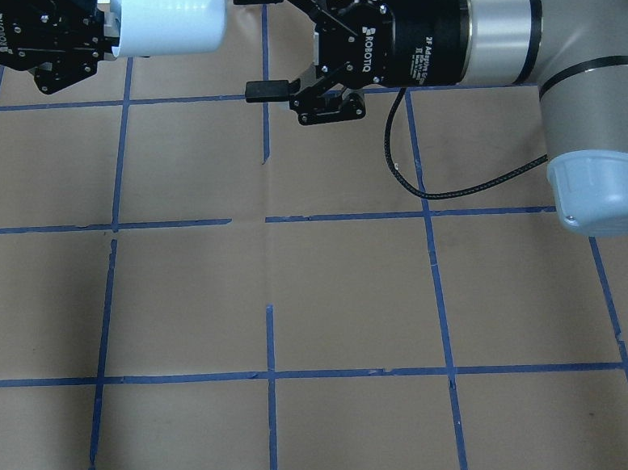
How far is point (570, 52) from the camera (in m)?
0.401
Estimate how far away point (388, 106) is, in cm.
96.2
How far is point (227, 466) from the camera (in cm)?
74.1
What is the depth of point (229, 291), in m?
0.838
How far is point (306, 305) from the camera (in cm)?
82.6
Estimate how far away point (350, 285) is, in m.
0.832
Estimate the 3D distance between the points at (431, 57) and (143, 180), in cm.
59.8
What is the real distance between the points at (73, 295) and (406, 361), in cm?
49.6
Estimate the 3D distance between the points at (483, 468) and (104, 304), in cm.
56.4
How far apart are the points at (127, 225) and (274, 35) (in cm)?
44.4
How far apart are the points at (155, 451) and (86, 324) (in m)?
0.209
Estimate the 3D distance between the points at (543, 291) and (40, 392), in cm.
73.1
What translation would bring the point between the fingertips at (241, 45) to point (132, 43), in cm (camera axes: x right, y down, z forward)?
-8.1, 0.9, -3.3
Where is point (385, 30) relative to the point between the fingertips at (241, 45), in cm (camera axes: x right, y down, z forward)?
10.8, 0.3, -4.4
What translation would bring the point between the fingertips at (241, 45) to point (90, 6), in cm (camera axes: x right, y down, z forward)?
-11.6, -2.2, -2.6
